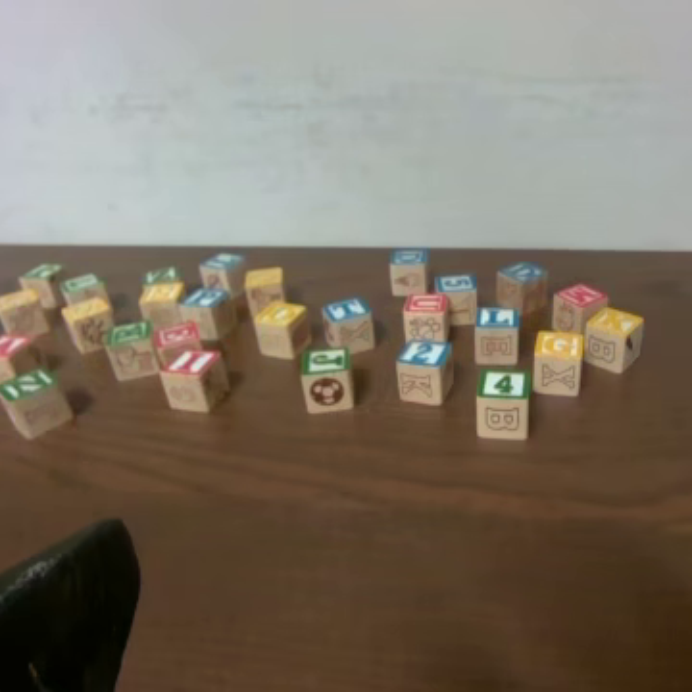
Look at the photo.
Question: In order to align with the block @ [614, 327], should the arm translate left or right?
Answer: Right.

Question: Is the block @ [614, 327] beyond where the jaws end up after a 20 inches advance along their pointing direction?
Answer: No.

